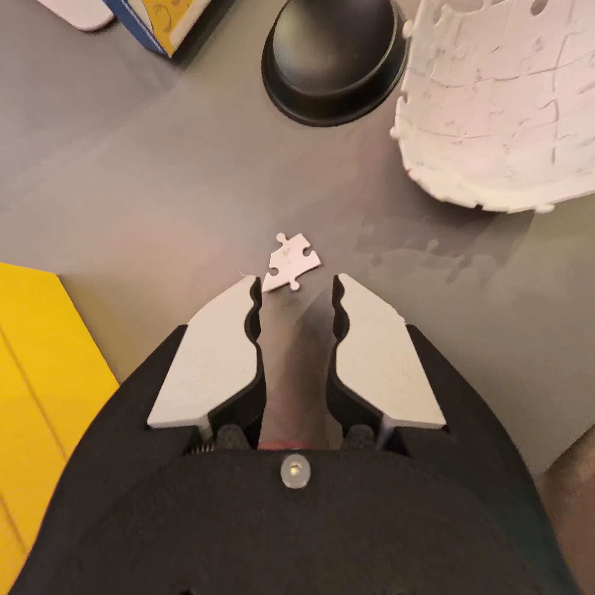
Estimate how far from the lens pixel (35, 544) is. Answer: 1.7 in.
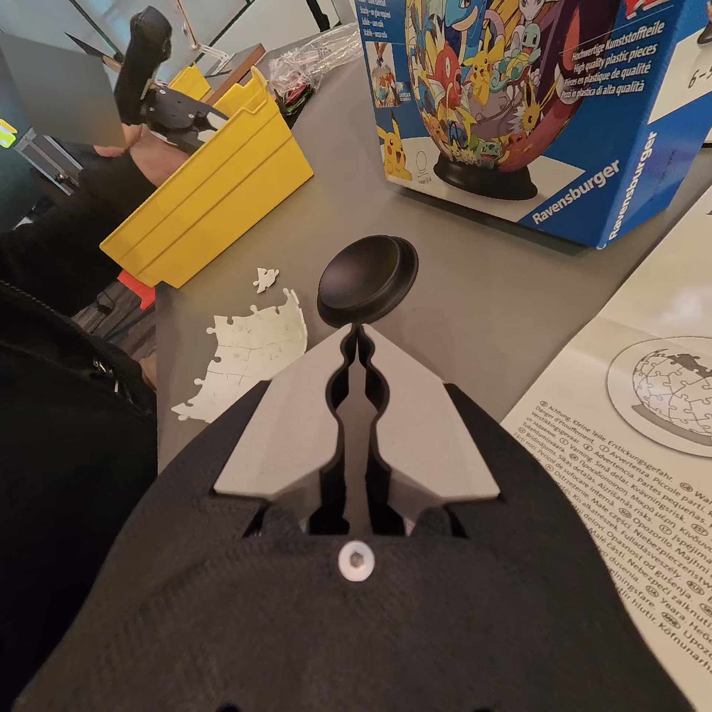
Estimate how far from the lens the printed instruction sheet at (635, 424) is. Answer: 4.6 in.
